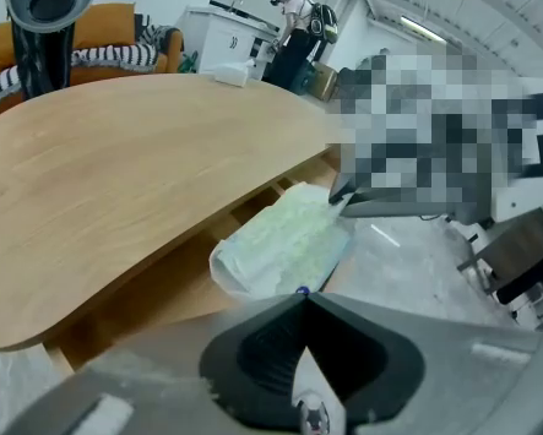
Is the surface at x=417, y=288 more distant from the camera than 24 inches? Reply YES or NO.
YES
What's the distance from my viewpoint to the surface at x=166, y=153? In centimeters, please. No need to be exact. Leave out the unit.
21
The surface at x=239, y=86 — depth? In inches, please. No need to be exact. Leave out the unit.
19
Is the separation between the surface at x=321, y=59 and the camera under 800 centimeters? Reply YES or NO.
YES
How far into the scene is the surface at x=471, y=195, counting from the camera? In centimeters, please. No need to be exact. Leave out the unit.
8
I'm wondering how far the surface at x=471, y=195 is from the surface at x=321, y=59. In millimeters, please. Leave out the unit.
4967
